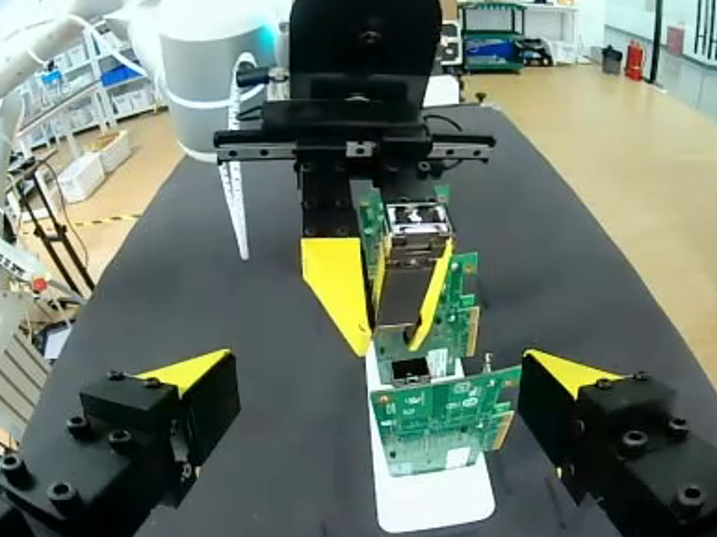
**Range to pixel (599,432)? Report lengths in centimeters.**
Its depth is about 6.3 centimeters.

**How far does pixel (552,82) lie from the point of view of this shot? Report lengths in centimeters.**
Looks like 309.1 centimeters.

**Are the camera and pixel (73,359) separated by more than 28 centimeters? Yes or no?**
yes

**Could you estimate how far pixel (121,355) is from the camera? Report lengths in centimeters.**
I'd say 37.4 centimeters.

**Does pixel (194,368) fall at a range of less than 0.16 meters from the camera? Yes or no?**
yes

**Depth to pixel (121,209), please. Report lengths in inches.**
Pixel (121,209) sits about 92.0 inches away.

